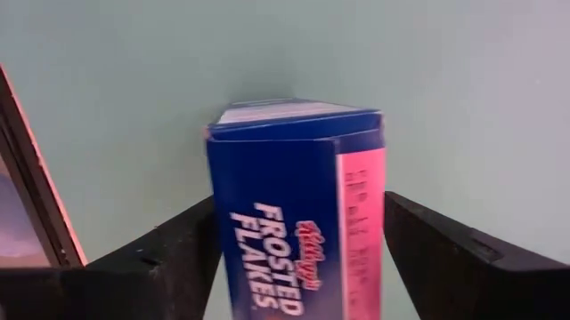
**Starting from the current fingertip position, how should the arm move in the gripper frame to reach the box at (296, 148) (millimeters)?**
left 8, up 34, back 29

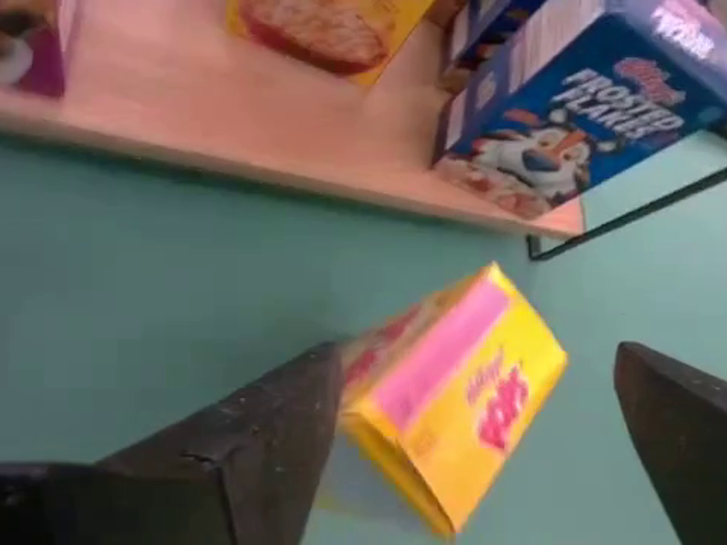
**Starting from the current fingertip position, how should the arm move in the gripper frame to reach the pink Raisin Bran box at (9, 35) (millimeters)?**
left 137, up 73, forward 63

